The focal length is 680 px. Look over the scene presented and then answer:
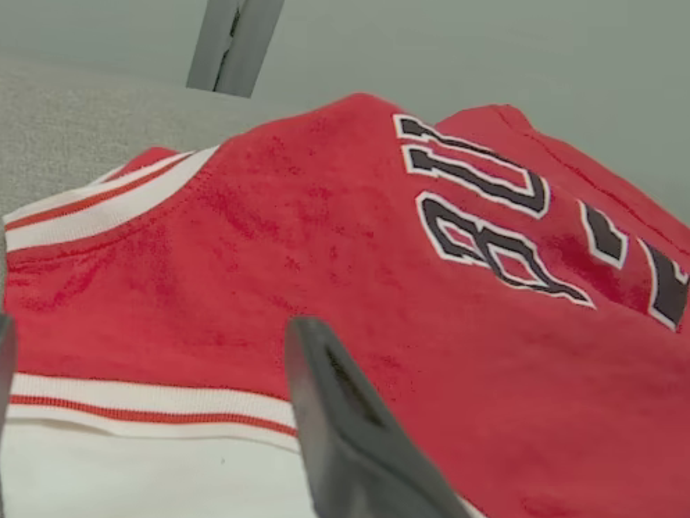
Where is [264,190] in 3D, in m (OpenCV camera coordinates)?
(-0.027, -0.024, 0.238)

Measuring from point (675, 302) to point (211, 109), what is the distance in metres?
0.241

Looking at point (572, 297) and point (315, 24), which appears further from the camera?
point (315, 24)

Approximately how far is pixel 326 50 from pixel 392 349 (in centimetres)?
59.5

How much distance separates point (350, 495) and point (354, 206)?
16.2 cm

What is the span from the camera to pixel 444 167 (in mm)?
256

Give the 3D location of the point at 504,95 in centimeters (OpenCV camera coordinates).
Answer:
(17.4, -18.7, 87.7)

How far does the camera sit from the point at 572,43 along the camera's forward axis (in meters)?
0.869

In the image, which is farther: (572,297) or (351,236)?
(572,297)

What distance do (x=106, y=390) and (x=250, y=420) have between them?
4.2cm

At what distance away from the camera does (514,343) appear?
0.237 meters

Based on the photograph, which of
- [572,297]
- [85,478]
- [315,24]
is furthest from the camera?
[315,24]

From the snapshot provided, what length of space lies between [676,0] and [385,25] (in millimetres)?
337

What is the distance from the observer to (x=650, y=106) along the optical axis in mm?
969

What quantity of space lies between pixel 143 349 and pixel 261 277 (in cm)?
4.7

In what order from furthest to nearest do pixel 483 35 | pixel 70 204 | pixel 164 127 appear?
pixel 483 35 → pixel 164 127 → pixel 70 204

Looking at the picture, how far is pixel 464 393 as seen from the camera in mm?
218

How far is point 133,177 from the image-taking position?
23.1 centimetres

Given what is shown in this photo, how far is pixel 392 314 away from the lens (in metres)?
0.223

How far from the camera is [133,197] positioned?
22.6 centimetres

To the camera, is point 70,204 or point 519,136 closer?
point 70,204

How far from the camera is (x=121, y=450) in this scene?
168 mm

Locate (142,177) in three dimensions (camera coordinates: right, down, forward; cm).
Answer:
(-6.9, -3.0, 23.2)
